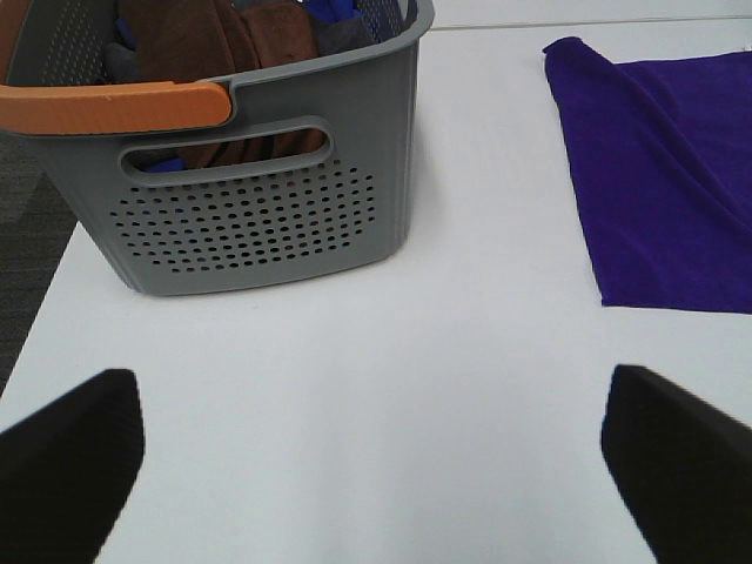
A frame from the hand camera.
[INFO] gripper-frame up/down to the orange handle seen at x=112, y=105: Up: 3.8 centimetres
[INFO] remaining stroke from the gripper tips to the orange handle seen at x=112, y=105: 21.5 centimetres
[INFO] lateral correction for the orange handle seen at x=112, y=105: Left
